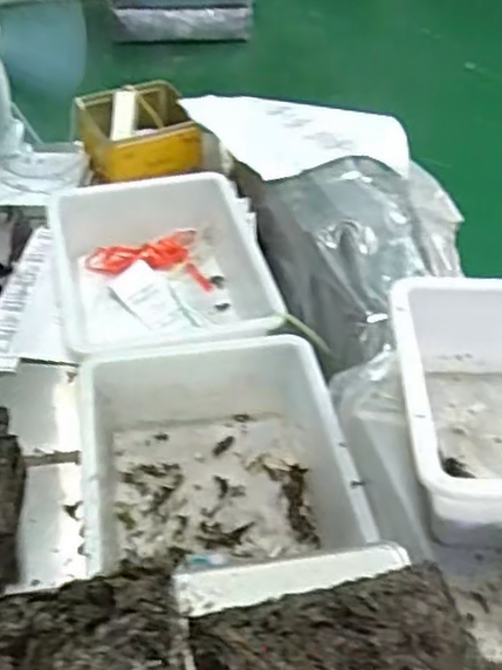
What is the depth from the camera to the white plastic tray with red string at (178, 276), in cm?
114.5
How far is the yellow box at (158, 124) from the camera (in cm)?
142.7
